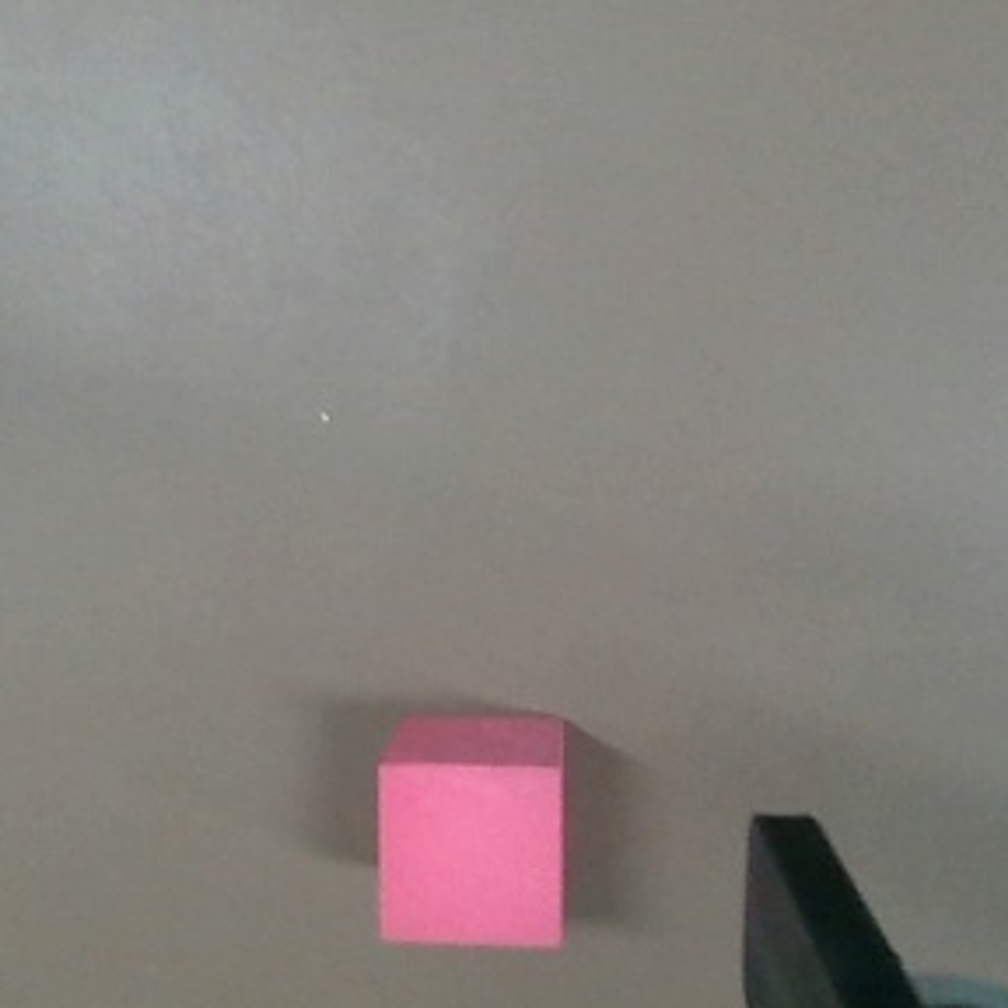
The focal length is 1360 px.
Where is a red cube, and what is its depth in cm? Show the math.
Position in the image: (470, 834)
Endpoints: (469, 946), (475, 715)
Apparent span = √((475 - 469)² + (946 - 715)²) = 231 px
Actual span ≈ 7.6 cm
Distance = focal length · actual span / apparent span = 1360 · 7.6 / 231 = 44.7 cm
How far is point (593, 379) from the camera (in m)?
0.492
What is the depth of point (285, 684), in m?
0.507
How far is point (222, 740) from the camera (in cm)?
51.0
